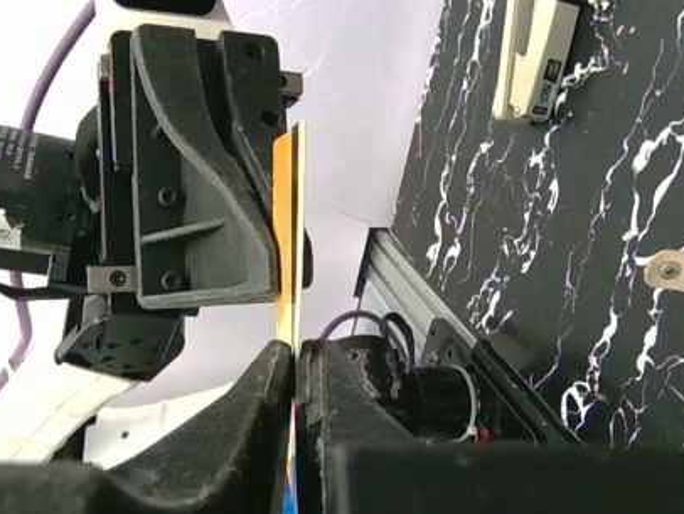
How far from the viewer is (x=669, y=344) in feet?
1.23

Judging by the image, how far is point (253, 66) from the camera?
0.24 metres

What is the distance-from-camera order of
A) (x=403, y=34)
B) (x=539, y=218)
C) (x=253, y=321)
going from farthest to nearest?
(x=253, y=321) → (x=403, y=34) → (x=539, y=218)

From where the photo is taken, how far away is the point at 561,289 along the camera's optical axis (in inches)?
18.53

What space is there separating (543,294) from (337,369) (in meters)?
0.40

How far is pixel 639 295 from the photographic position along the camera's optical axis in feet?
1.31

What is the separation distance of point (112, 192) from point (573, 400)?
338 millimetres

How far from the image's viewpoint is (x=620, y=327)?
1.351 ft

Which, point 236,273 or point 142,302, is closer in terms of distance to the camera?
point 236,273

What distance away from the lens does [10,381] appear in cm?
42.6

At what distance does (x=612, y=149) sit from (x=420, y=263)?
0.29 meters

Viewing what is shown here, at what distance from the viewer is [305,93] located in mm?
726

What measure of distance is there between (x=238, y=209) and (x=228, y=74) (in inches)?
2.85

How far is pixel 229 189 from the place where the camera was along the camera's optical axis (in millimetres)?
193

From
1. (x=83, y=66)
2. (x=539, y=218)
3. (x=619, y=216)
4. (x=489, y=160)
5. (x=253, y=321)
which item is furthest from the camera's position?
(x=253, y=321)

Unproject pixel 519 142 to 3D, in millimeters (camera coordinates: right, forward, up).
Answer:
(143, 539, 92)

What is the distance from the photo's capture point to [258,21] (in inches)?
26.97

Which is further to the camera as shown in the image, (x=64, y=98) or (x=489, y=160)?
(x=64, y=98)

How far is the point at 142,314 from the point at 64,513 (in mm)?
320

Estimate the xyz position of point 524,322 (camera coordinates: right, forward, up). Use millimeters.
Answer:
(140, 509, -51)

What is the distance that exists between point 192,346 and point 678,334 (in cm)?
57.6

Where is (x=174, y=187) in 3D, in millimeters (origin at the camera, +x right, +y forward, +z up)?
(-59, 233, 24)

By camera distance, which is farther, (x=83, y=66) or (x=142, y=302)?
(x=83, y=66)
